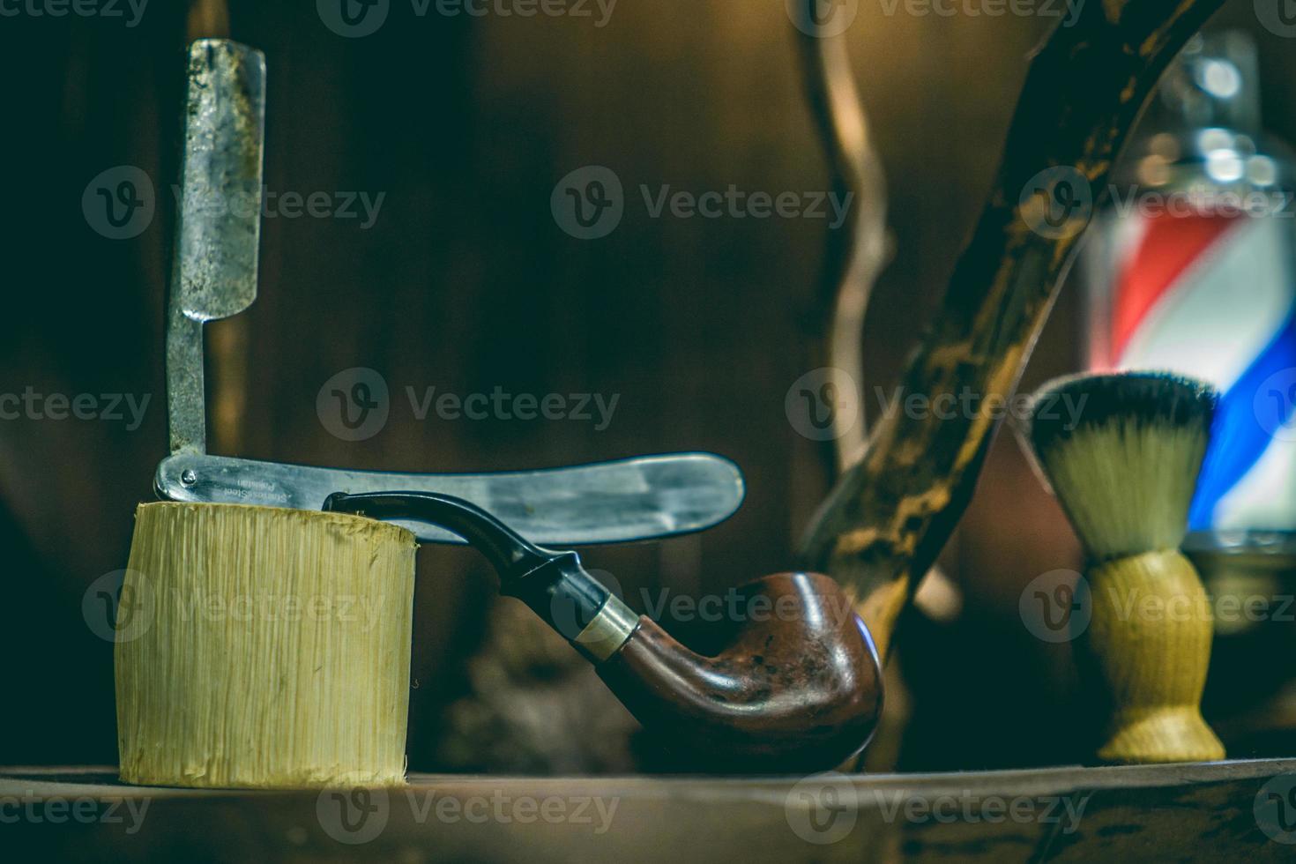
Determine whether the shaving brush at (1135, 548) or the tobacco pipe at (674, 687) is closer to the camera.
tobacco pipe
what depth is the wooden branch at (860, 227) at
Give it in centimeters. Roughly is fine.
60
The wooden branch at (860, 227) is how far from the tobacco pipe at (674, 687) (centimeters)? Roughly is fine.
26
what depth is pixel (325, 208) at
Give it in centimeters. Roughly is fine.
56
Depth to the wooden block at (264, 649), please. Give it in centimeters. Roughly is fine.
37
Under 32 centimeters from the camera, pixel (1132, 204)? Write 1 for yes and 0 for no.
0
